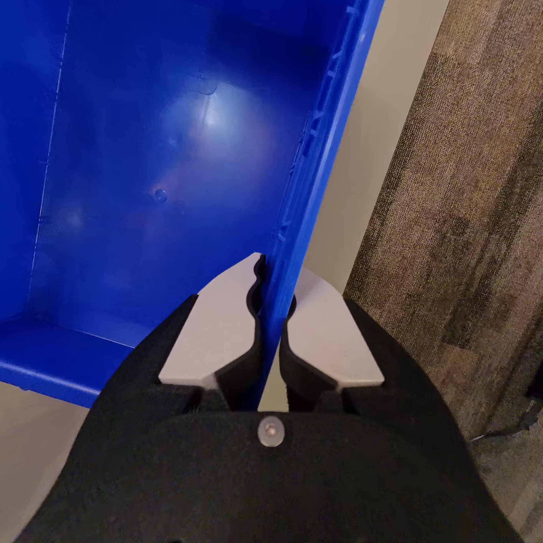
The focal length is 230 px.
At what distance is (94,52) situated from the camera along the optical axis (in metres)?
0.162

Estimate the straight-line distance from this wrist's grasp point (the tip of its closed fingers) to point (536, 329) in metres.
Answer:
1.382

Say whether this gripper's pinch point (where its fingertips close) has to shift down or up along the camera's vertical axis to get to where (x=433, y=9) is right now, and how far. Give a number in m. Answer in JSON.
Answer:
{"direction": "up", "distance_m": 0.169}

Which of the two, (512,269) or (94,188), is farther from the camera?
(512,269)

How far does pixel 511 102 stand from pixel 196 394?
4.365 ft

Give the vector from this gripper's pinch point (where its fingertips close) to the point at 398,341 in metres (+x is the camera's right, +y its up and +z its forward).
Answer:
(0.546, -0.308, 0.835)

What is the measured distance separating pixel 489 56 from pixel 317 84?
3.808 ft

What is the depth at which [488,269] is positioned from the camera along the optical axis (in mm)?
915

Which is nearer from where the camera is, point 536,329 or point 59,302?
point 59,302

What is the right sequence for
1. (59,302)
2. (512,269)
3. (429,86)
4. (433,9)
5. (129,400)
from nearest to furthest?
(129,400)
(433,9)
(59,302)
(429,86)
(512,269)

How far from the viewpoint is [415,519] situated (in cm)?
3.9

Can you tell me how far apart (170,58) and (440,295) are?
3.689 feet

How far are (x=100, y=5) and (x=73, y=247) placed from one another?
0.564 feet

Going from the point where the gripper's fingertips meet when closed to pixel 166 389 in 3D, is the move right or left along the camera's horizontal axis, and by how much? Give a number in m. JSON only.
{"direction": "left", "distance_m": 0.029}

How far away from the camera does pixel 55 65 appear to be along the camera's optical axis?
16.1cm

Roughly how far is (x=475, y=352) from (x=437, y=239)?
0.522 meters

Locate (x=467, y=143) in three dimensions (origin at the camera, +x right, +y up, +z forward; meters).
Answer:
(0.729, 0.475, 0.848)

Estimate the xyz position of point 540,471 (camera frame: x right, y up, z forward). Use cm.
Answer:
(125.2, -93.3, 106.2)

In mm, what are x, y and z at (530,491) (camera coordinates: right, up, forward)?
(1232, -1049, 1084)

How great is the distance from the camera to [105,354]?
18.0 centimetres

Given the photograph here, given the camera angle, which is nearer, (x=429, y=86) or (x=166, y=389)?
(x=166, y=389)

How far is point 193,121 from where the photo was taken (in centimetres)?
16.7

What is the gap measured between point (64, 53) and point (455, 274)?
118.6cm

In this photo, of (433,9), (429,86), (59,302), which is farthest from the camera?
(429,86)

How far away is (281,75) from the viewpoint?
160 millimetres

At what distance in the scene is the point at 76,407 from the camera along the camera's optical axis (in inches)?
8.29

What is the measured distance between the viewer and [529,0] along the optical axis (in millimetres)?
773
